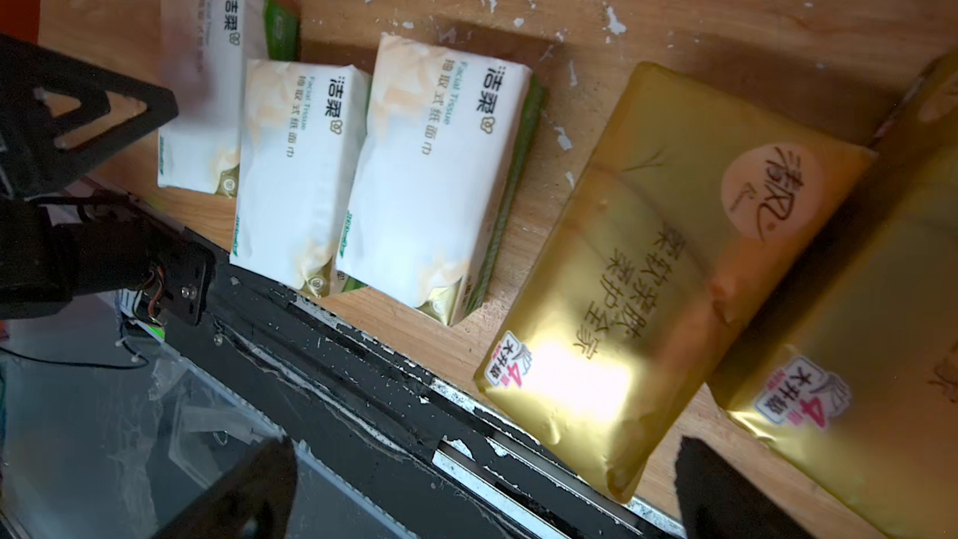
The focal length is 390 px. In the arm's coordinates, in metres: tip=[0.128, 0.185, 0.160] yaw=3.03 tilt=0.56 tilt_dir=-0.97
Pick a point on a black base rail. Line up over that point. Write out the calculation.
Black base rail: pixel (428, 384)
Spot straight below the gripper: (557, 364)
Offset right in the picture ≈ -0.113 m
Offset up in the picture ≈ -0.056 m
Picture right, in the arm's axes = (cos(yaw), sin(yaw)) = (cos(3.03), sin(3.03)) = (-0.994, 0.111)
Picture up, in the arm's axes = (-sin(yaw), cos(yaw)) = (-0.111, -0.994)
Move = offset right × picture right + offset up × picture up = -0.113 × (-0.994, 0.111) + (-0.056) × (-0.111, -0.994) = (0.119, 0.043) m
New position = tip + move = (0.128, 0.185) + (0.119, 0.043) = (0.247, 0.228) m
Length of the move = √(0.119² + 0.043²) = 0.127 m
Lined up before the move (within 0.02 m)? 0.127 ≥ 0.02, so no
